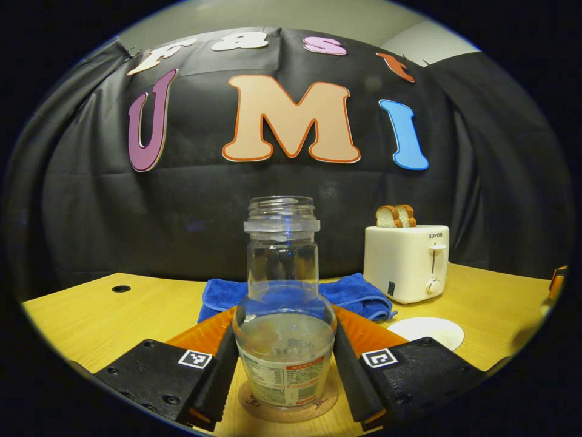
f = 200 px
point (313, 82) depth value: 17.3 inches
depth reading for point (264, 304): 3.6 inches
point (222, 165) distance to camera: 16.5 inches
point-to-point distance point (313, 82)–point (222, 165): 15.5 inches
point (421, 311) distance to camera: 9.5 inches
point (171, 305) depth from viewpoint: 11.3 inches
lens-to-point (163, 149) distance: 15.4 inches
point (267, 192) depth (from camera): 17.3 inches
